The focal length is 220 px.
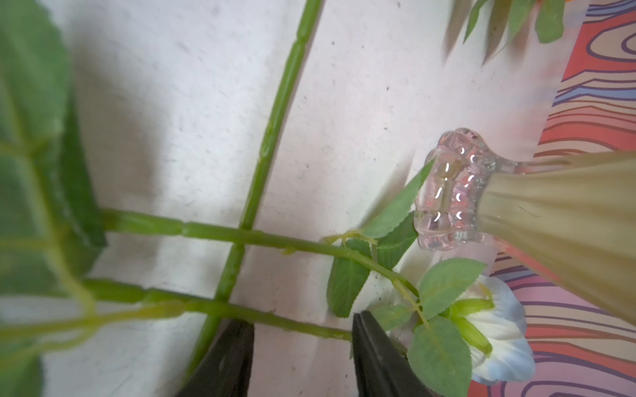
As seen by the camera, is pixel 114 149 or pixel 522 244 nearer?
pixel 114 149

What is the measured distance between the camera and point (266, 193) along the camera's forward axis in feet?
0.295

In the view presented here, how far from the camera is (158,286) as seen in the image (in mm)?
75

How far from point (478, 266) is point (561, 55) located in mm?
366

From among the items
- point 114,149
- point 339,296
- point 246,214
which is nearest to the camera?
point 114,149

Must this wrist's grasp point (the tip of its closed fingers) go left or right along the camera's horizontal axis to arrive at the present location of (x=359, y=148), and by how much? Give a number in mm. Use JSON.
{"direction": "right", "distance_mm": 26}

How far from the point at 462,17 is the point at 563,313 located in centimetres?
39.7

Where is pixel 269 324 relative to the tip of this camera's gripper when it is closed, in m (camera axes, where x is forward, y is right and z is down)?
(0.010, -0.019, 0.005)

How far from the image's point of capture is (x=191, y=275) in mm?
80

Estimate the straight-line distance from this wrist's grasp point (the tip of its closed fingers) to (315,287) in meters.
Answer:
0.025

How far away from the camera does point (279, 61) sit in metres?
0.081

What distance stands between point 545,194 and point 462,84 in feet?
0.290

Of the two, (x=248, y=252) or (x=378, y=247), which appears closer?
(x=248, y=252)

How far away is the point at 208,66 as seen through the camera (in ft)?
0.225

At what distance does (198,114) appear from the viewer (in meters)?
0.070

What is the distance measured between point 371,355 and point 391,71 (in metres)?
0.120

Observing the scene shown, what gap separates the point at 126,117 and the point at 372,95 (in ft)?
0.330

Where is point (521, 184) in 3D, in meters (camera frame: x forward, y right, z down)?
(0.131, 0.127, -0.007)

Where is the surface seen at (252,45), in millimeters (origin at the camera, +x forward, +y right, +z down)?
(75, -18, -48)

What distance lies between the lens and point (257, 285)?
9.7 cm

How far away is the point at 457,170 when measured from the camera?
6.00 inches

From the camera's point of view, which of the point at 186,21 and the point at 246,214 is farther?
the point at 246,214

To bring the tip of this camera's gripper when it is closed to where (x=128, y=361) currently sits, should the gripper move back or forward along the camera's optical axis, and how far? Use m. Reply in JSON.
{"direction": "back", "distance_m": 0.021}

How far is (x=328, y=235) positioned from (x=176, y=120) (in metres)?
0.081

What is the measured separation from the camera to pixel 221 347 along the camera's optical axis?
0.074 meters

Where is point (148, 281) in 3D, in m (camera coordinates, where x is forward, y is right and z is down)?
(0.072, -0.052, 0.025)

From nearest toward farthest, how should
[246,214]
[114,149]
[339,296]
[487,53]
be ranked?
[114,149]
[246,214]
[339,296]
[487,53]
